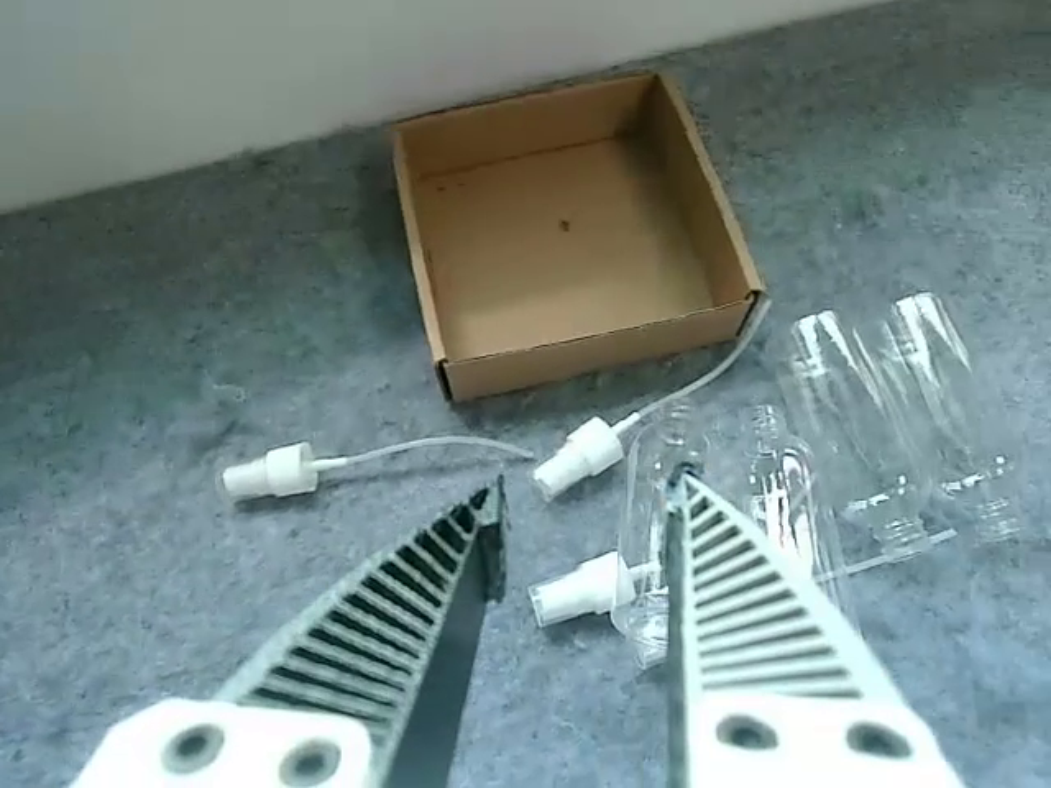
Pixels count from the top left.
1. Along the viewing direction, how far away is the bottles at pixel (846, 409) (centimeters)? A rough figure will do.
35
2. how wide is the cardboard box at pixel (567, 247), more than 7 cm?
yes
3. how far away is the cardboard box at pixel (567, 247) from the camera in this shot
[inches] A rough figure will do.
16
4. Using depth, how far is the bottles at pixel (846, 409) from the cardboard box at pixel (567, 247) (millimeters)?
166
